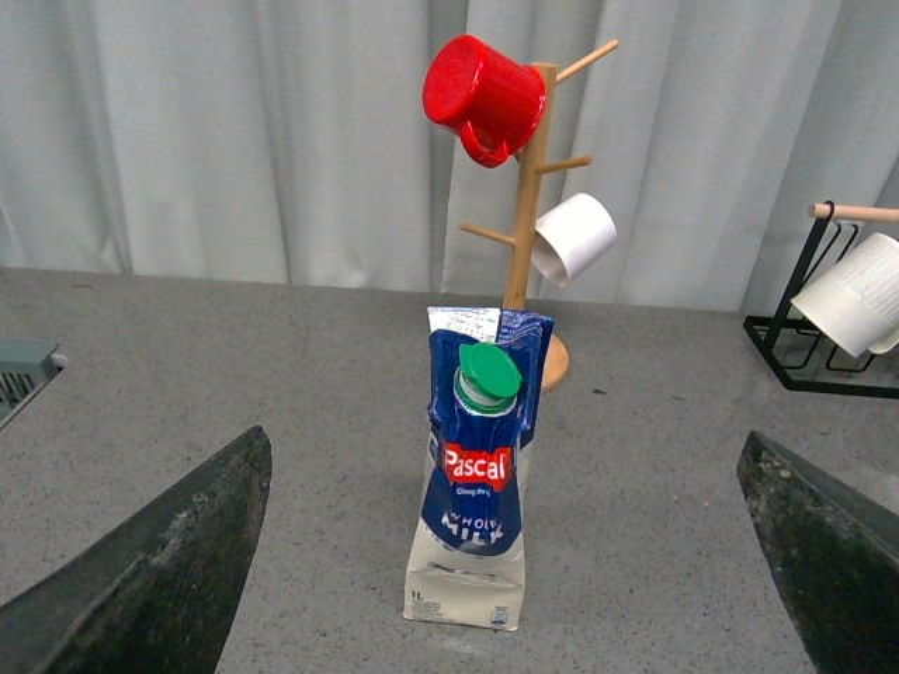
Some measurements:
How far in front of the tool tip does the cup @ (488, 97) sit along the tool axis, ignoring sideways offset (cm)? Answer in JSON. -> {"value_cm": 36.2}
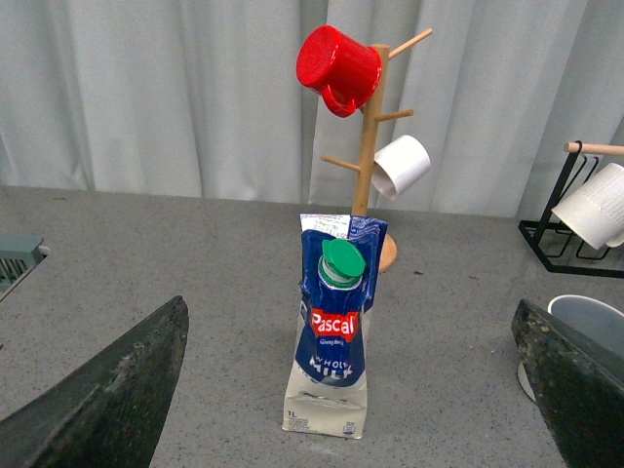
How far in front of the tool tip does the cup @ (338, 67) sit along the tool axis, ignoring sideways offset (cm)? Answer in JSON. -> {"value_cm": 35.9}
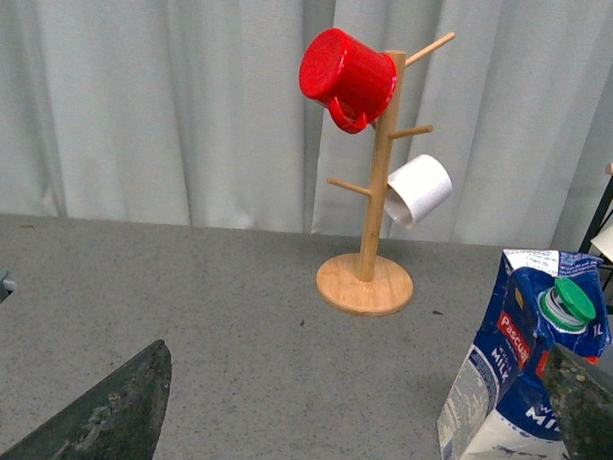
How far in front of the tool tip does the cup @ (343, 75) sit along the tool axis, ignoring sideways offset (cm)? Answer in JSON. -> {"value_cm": 35.7}
